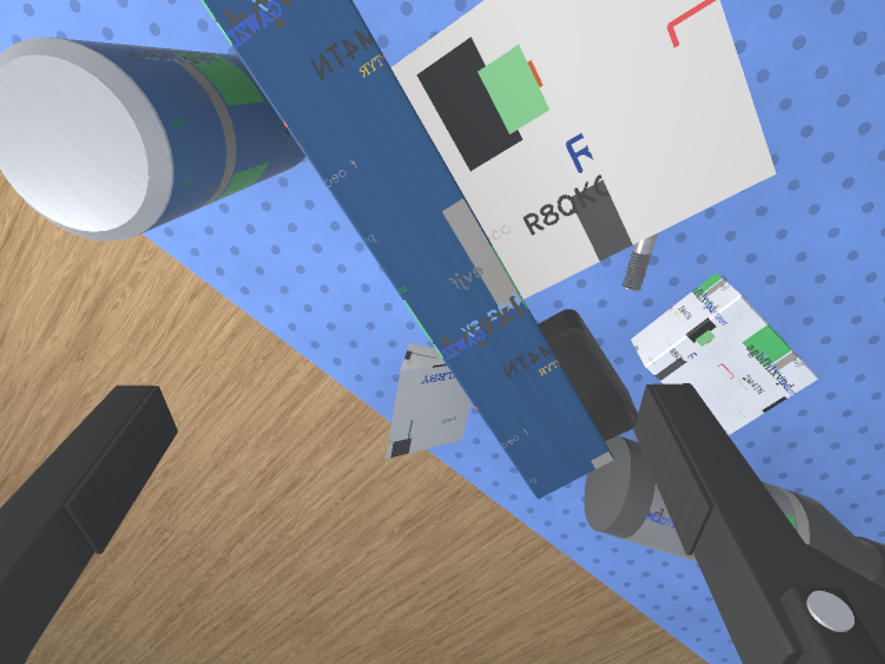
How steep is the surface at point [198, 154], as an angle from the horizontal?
90 degrees

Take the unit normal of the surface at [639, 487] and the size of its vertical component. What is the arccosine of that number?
43 degrees

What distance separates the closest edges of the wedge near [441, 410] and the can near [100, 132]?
0.117 m

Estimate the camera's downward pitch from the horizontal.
63 degrees

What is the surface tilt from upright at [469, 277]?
79 degrees

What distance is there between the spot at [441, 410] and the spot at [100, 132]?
0.223 m

